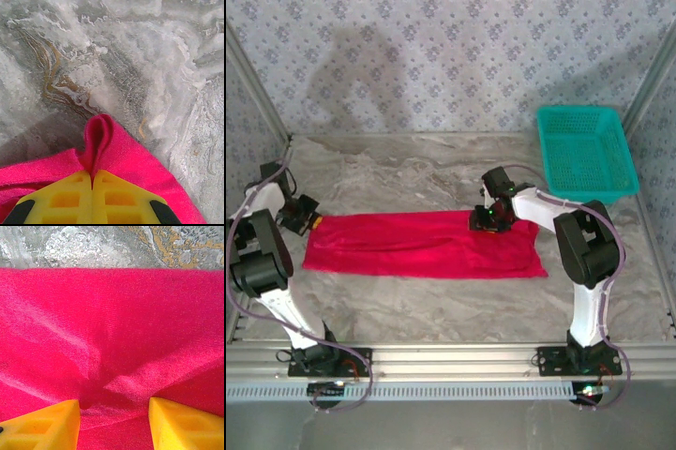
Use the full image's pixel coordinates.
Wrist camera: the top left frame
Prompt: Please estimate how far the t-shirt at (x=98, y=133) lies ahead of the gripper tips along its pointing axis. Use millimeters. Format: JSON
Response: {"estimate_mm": 37}

